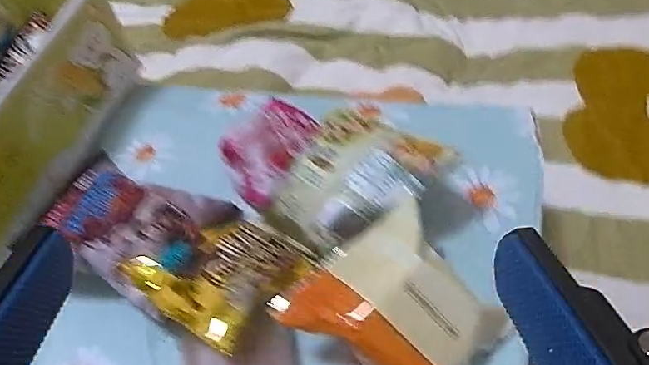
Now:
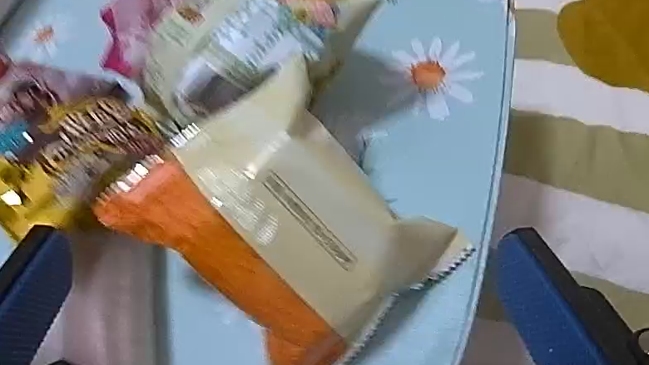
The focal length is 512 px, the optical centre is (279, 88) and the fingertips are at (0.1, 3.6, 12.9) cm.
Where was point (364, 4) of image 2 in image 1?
[450, 158]
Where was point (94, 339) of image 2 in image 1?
out of view
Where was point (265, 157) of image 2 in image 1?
[405, 272]
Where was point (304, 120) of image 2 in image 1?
[422, 243]
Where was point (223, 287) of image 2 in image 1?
[378, 358]
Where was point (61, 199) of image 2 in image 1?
[235, 306]
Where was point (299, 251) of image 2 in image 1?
[426, 331]
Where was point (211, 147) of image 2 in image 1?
[361, 265]
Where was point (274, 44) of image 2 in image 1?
[390, 188]
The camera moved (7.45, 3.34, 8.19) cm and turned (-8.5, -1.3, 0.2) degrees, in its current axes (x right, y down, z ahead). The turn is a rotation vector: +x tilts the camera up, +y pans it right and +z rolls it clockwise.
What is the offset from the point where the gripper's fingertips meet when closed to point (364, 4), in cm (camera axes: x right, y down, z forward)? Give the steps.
In image 1: (450, 158)
Lens distortion: too large to triangulate
Estimated depth ≈ 21.2 cm
Right of the camera = (x - centre x) · depth / focal length = (364 - 279) · 21.2 / 512 = 3.5 cm
Down from the camera = (y - centre y) · depth / focal length = (4 - 88) · 21.2 / 512 = -3.5 cm
From the fingertips = (right, down, depth) - fingertips = (3.5, -3.5, 21.2) - (0.1, 3.6, 12.9) = (3.4, -7.1, 8.3) cm
Is that point where the fingertips would close? no
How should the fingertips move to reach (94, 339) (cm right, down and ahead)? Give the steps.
In image 1: out of view, so can't triangulate
Estimated depth ≈ 19.0 cm
Right of the camera ≈ -7.9 cm
Down from the camera ≈ 10.8 cm
From the fingertips = (right, down, depth) - fingertips = (-7.9, 10.8, 19.0) - (0.1, 3.6, 12.9) = (-8.0, 7.2, 6.1) cm
Is that point where the fingertips would close? no
